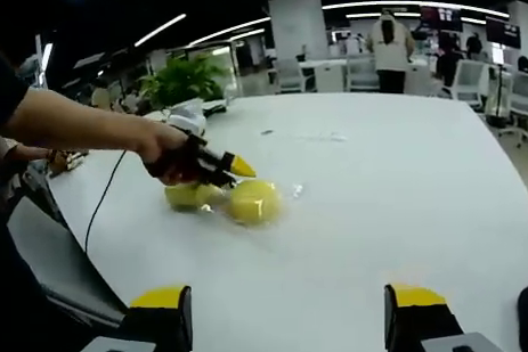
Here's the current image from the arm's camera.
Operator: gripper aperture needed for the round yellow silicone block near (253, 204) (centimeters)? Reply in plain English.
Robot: Side to side, the width of the round yellow silicone block near (253, 204) is about 8.1cm.
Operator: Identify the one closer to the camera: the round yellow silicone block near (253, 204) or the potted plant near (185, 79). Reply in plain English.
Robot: Comparing the round yellow silicone block near (253, 204) with the potted plant near (185, 79), the nearer to the camera is the round yellow silicone block.
